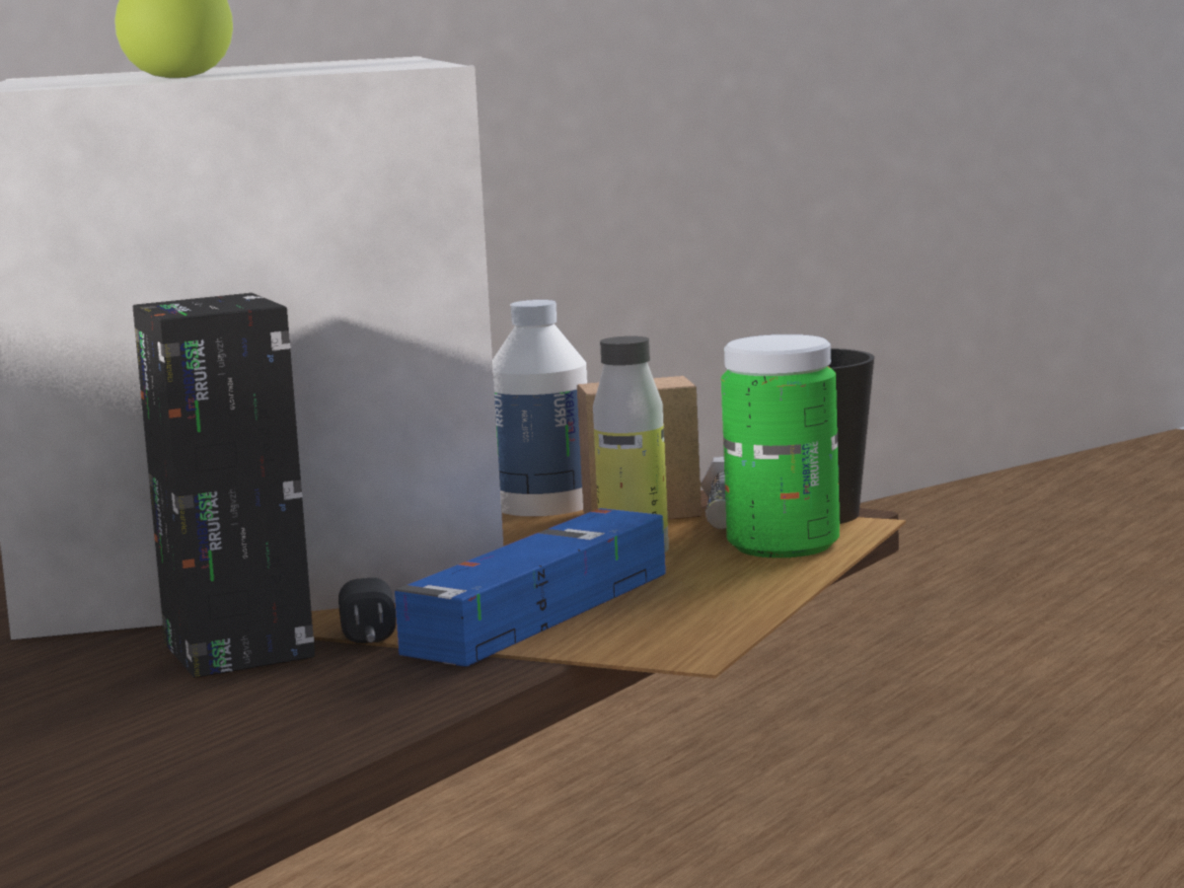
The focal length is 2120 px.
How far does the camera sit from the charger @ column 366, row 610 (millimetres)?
around 1139mm
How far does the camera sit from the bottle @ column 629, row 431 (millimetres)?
around 1274mm
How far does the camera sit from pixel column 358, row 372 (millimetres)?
around 1191mm
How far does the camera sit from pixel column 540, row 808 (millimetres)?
around 3284mm
